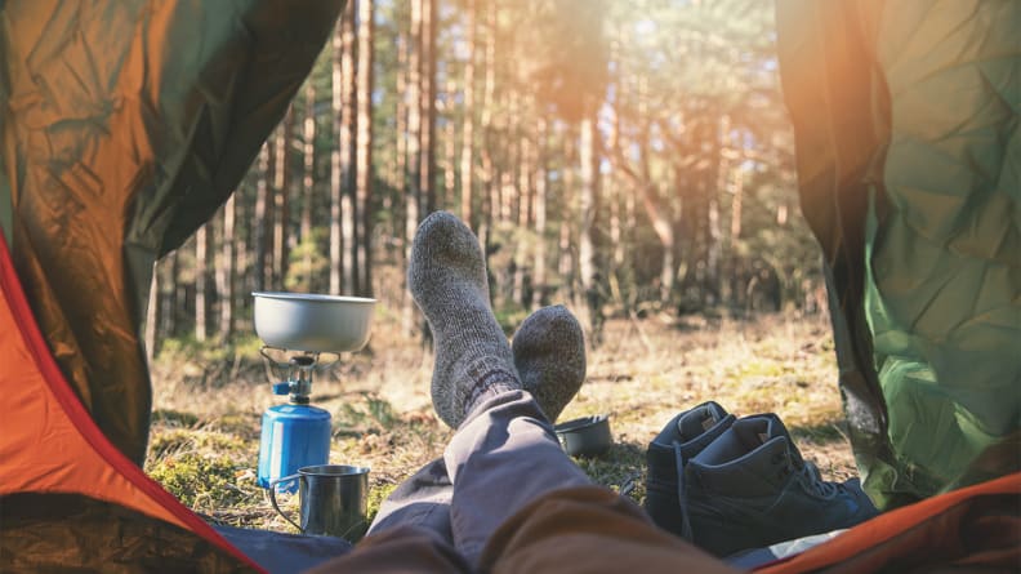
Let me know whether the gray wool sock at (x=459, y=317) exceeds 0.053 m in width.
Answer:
Yes
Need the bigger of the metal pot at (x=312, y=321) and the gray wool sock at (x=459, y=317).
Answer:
The gray wool sock.
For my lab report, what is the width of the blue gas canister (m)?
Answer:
That'd be about 0.11 m.
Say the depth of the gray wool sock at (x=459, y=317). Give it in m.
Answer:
I'd say 1.36 m.
